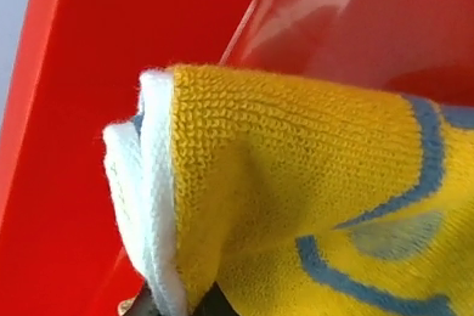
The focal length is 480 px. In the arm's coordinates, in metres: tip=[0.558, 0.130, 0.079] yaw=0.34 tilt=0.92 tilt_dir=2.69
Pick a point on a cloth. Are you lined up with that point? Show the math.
Cloth: at (359, 219)
Spot straight below the gripper: (282, 242)
Gap right in the picture ≈ 0.046 m
Gap up in the picture ≈ 0.024 m
Picture right, in the arm's axes = (cos(yaw), sin(yaw)) = (cos(0.34), sin(0.34)) = (0.943, 0.333)
Picture up, in the arm's axes = (-sin(yaw), cos(yaw)) = (-0.333, 0.943)
Move = gap right · picture right + gap up · picture up = 0.046 · (0.943, 0.333) + 0.024 · (-0.333, 0.943) = (0.035, 0.038) m
New position = tip + move = (0.558, 0.130) + (0.035, 0.038) = (0.593, 0.168) m
Length of the move = √(0.035² + 0.038²) = 0.052 m
Lined up (within 0.02 m)? 0.052 ≥ 0.02, so no
